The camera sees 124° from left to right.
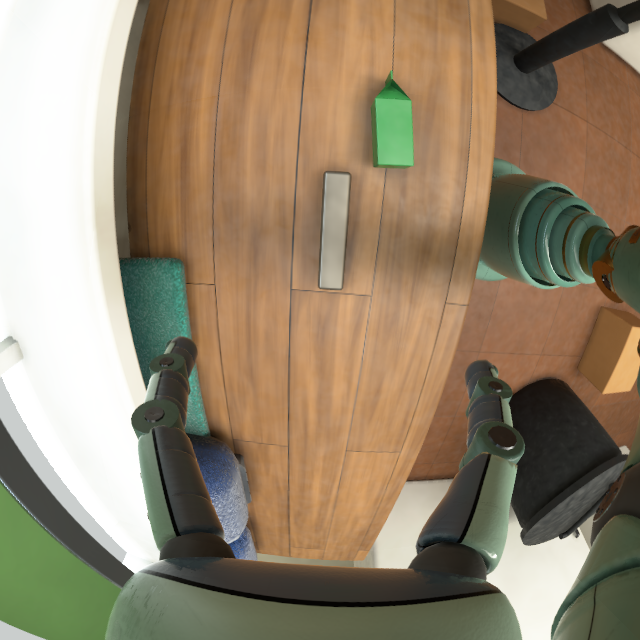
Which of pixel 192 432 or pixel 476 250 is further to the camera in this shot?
pixel 192 432

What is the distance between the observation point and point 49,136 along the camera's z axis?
7.25 inches

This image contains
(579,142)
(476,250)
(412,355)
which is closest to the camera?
(476,250)

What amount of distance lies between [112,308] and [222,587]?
355 millimetres

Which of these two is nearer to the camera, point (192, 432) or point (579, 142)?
point (192, 432)

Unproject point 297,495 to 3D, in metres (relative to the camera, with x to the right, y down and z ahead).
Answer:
(-0.062, 0.483, 0.716)

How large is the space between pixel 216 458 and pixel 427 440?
4.547 ft

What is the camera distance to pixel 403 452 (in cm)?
62.5

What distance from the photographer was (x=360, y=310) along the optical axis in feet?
1.586

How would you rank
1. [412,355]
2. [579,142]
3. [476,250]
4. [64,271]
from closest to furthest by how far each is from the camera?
1. [64,271]
2. [476,250]
3. [412,355]
4. [579,142]

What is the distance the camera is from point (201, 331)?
514mm

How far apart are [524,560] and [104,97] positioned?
7.672ft

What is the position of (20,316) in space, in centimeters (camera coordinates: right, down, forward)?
(-45.0, -0.5, 28.2)

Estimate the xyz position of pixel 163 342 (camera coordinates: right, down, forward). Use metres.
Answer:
(-0.285, 0.041, 0.487)

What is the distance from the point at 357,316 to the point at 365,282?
60mm

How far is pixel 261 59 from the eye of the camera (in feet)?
1.047

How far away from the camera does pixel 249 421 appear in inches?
23.62

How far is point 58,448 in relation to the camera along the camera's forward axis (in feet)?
1.415

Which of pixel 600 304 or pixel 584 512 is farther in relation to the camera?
pixel 600 304

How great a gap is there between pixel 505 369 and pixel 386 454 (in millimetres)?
1085

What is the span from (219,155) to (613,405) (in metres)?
2.878

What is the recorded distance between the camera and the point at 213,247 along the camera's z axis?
44.9 cm

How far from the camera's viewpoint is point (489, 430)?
56mm
